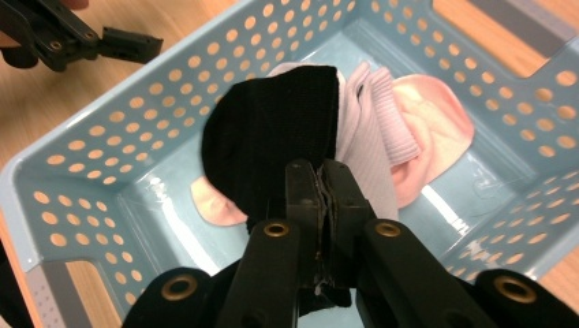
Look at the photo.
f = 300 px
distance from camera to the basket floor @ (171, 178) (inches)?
9.5 in.
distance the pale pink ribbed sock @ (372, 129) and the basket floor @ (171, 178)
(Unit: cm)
16.3 cm.
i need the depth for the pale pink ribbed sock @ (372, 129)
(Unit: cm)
17.6 cm.
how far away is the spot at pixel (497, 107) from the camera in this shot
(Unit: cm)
20.5 cm.
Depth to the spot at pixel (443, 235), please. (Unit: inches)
8.1 in.
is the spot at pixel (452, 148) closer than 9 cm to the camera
No.
